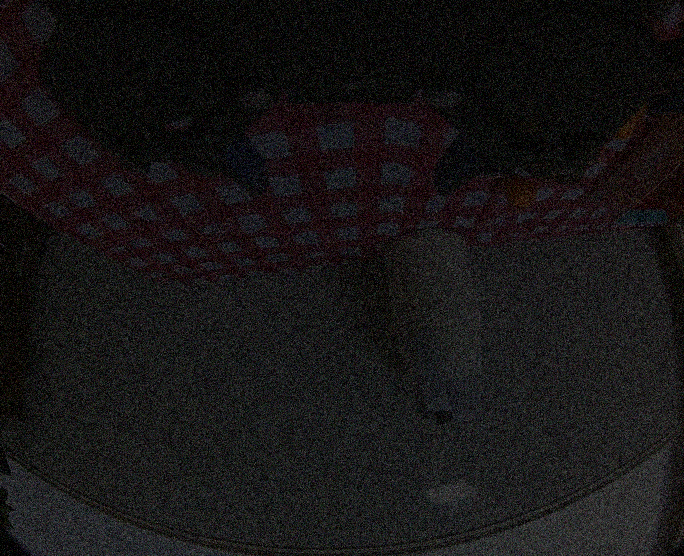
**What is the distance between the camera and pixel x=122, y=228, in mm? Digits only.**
323

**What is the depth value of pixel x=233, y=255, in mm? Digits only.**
460

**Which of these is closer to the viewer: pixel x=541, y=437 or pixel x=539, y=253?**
pixel x=541, y=437

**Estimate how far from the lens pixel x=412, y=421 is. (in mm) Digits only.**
485

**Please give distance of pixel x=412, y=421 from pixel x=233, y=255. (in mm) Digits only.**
394

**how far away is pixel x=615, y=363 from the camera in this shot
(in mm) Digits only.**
477

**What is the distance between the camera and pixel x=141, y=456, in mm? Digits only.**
473

